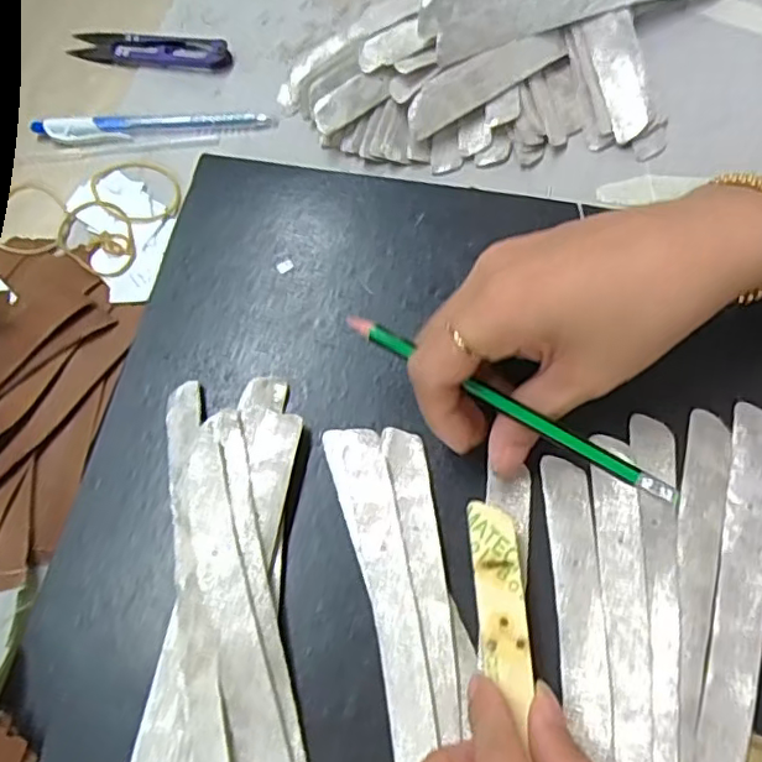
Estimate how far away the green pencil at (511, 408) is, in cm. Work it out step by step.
Opposite edges: (348, 318), (676, 498)
Real size parallel to the image plane ≈ 14.6 cm
Size in the image = √((676 - 348)² + (498 - 318)²) = 374 px
Focal length ≈ 690 px
Distance from the camera = focal length · real size / size in the image = 690 · 14.6 / 374 = 26.9 cm
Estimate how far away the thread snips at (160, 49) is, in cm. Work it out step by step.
Opposite edges: (67, 52), (232, 61)
Real size parallel to the image plane ≈ 9.9 cm
Size in the image = √((232 - 67)² + (61 - 52)²) = 165 px
Distance from the camera = focal length · real size / size in the image = 690 · 9.9 / 165 = 41.4 cm
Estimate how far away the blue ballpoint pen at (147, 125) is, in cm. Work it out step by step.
Opposite edges: (31, 132), (273, 123)
Real size parallel to the image plane ≈ 13.8 cm
Size in the image = √((273 - 31)² + (132 - 123)²) = 242 px
Distance from the camera = focal length · real size / size in the image = 690 · 13.8 / 242 = 39.3 cm
